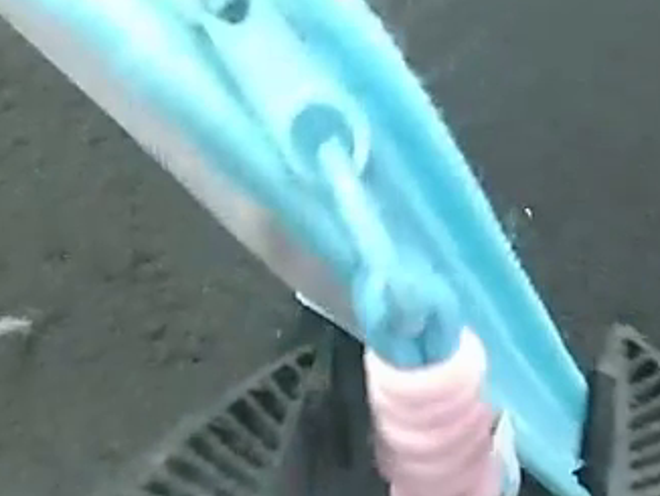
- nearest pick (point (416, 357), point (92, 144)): Point (416, 357).
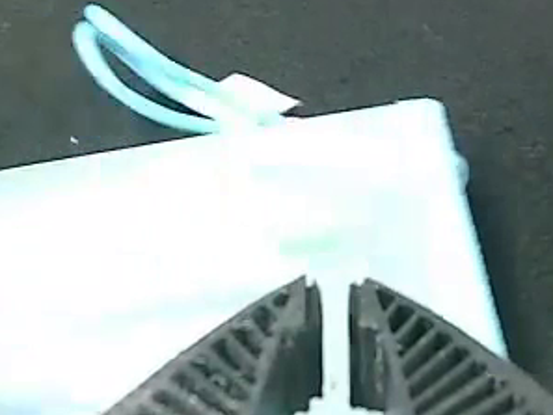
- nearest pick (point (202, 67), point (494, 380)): Point (494, 380).
